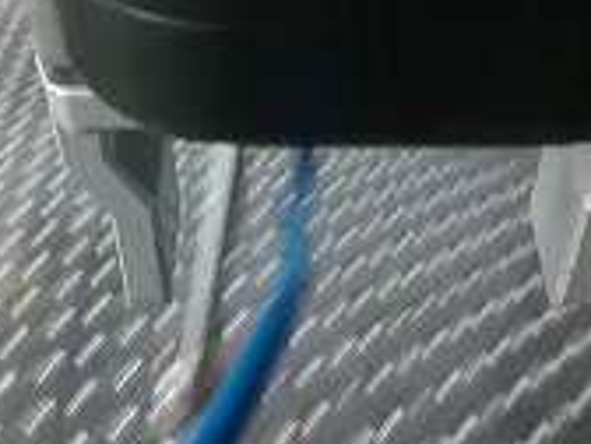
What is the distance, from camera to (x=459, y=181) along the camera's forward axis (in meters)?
0.427

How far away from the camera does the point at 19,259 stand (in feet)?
1.043

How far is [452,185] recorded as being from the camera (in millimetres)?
423

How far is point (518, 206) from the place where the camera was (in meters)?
0.415

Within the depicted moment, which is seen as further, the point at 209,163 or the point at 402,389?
the point at 209,163

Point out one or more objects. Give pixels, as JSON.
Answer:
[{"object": "thin post", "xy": [205, 280]}]

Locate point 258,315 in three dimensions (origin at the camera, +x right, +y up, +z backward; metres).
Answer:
(-0.011, -0.027, -0.313)

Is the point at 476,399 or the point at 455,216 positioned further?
the point at 455,216

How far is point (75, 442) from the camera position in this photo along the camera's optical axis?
0.251m

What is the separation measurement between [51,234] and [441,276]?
0.127 meters

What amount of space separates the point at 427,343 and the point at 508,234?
0.299 feet

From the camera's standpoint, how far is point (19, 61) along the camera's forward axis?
1.514ft

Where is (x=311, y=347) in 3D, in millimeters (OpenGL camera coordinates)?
(5, -36, -304)

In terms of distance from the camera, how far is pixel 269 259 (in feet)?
1.128

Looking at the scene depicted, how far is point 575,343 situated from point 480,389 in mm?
48

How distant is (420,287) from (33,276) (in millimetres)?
122

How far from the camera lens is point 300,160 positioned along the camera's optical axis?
41.8 cm
